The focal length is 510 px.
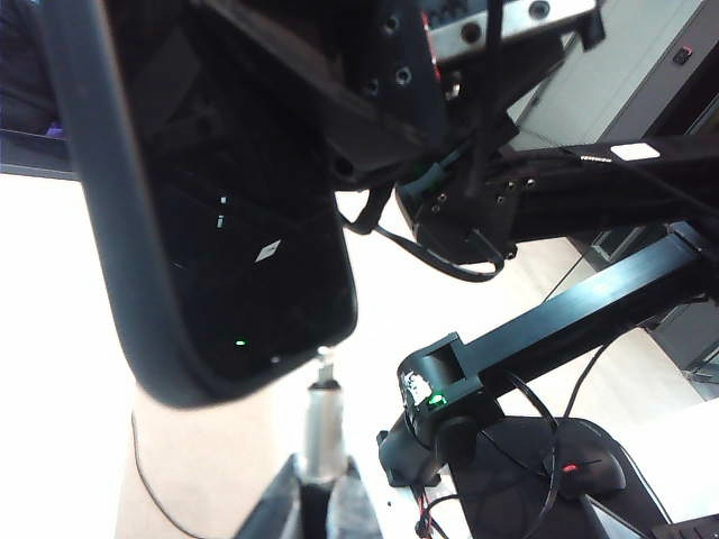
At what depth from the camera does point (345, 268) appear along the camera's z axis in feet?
0.436

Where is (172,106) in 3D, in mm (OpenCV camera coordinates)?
(-34, -28, 88)

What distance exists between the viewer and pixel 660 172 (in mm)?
318

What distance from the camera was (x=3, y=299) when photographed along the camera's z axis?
1.485ft

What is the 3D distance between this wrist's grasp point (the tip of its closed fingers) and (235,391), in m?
0.031

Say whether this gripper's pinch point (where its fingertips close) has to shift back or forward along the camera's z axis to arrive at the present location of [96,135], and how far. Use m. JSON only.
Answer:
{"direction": "back", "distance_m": 0.029}

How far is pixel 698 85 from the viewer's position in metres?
3.669

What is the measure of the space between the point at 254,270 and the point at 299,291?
15mm

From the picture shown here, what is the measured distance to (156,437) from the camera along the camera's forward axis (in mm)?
420

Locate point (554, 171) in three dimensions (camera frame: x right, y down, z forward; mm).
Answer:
(107, -58, 296)

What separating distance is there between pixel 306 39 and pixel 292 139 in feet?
0.099

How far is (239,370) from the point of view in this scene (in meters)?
0.078

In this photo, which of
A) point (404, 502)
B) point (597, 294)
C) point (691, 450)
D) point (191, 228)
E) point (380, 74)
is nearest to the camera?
point (191, 228)

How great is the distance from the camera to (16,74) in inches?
24.01

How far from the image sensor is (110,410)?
1.372 feet

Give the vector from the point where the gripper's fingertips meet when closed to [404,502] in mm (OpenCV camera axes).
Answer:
(43, 179, 383)

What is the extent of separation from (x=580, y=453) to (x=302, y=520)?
1.955ft

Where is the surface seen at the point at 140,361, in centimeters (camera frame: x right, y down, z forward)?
(-3.1, 1.2, 6.9)

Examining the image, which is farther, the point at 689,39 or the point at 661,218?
the point at 689,39

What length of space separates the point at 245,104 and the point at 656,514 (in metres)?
0.700

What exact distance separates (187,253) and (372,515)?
0.051 metres

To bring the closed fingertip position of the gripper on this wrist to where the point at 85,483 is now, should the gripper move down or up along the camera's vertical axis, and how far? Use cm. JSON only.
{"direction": "down", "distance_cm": 11.5}

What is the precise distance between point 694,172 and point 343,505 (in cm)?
33.8

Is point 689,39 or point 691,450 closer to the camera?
point 691,450

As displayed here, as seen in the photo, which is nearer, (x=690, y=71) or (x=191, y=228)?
(x=191, y=228)

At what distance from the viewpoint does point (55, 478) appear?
1.181 ft

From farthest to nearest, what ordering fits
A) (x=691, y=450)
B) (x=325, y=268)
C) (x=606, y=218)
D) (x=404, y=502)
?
(x=691, y=450) → (x=404, y=502) → (x=606, y=218) → (x=325, y=268)
